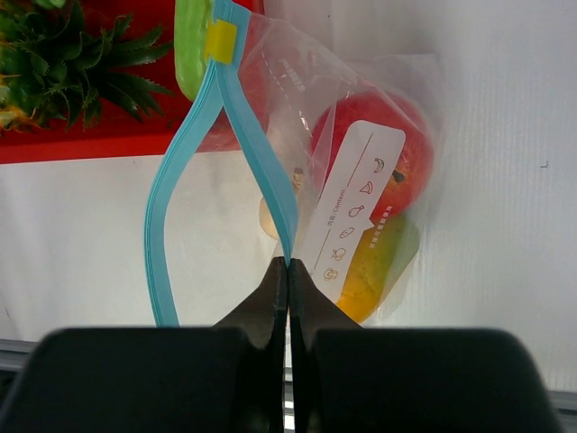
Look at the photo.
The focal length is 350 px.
Please identify which of the blue zipper near <262, 176> and the mango near <383, 262> is nearest the camera. -> blue zipper
How far from the camera would you say the tomato near <343, 112> is? (in centimeters) Digits only. -> 21
Distance of the zip-top bag near <397, 86> relative to the mango near <383, 262>? (in centimeters) Digits only. -> 12
